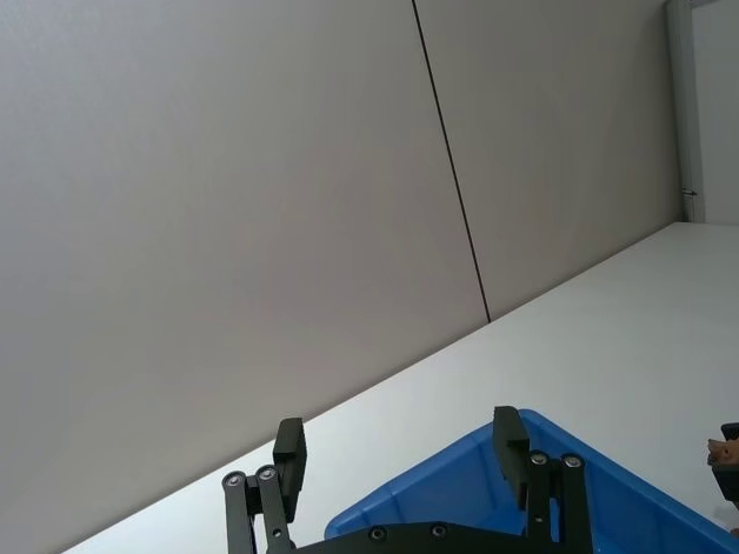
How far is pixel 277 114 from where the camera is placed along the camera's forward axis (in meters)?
0.490

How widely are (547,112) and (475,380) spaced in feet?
1.256

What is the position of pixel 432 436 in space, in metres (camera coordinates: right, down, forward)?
(0.064, 0.162, 0.471)

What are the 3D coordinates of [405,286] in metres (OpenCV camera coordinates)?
(0.046, 0.012, 0.593)

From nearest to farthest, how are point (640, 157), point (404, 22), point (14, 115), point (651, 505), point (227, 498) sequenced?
point (227, 498) → point (651, 505) → point (14, 115) → point (404, 22) → point (640, 157)

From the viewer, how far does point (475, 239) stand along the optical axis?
62.5 cm

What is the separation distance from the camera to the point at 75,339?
0.442m

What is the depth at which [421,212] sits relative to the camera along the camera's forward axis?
1.917ft

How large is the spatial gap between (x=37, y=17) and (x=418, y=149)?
0.391 metres

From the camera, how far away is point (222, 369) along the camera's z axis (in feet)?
1.682

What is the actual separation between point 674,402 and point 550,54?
46.5 cm

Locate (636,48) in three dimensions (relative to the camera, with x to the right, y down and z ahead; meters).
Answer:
(0.399, -0.342, 0.680)

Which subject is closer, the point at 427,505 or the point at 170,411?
the point at 427,505

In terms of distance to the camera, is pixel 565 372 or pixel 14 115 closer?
pixel 14 115

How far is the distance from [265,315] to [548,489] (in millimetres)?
414

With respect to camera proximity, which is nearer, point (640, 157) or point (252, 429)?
point (252, 429)

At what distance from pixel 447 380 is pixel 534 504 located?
0.416m

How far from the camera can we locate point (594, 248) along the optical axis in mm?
723

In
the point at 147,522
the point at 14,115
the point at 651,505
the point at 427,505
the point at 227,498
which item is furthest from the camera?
the point at 147,522

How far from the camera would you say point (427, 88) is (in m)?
0.557

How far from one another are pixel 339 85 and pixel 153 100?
19.3cm

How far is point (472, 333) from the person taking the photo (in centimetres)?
63.7

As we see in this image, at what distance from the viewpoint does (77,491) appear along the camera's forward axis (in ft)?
1.526
